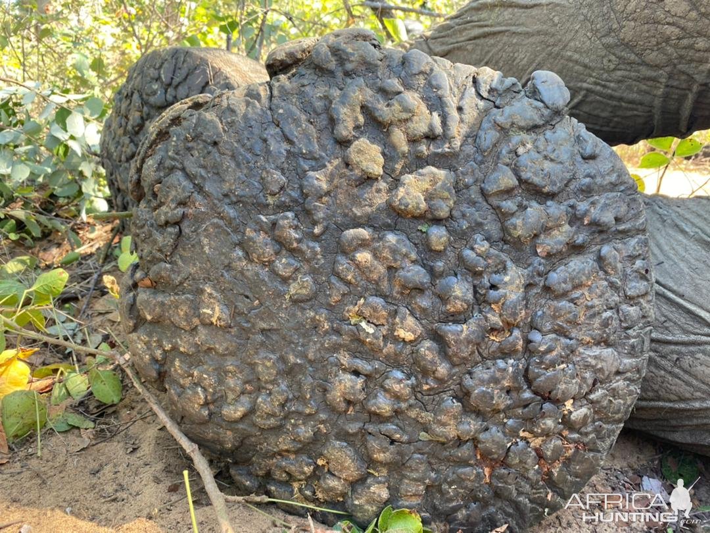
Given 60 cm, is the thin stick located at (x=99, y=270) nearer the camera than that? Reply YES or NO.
NO
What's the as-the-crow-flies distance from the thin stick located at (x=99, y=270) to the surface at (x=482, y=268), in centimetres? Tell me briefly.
63.0 cm
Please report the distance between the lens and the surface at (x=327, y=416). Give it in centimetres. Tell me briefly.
91.0 cm.
